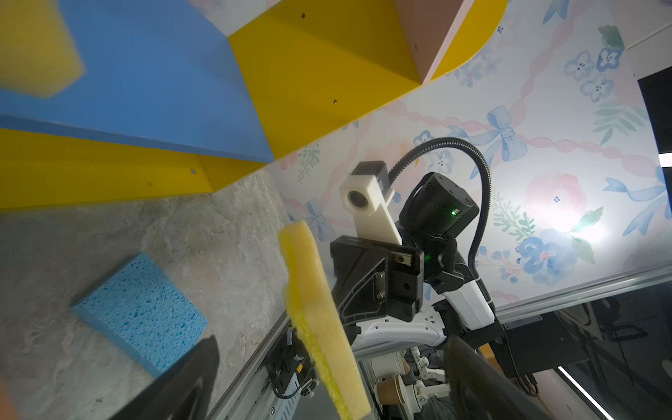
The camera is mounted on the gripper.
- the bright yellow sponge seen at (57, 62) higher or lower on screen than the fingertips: higher
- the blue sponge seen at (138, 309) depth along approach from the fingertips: 122mm
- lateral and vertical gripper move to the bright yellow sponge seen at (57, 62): left by 129mm, then up by 99mm
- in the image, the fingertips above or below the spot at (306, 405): above
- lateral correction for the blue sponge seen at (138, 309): left by 202mm
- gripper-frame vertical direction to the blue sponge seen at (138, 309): down
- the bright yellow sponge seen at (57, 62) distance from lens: 113mm
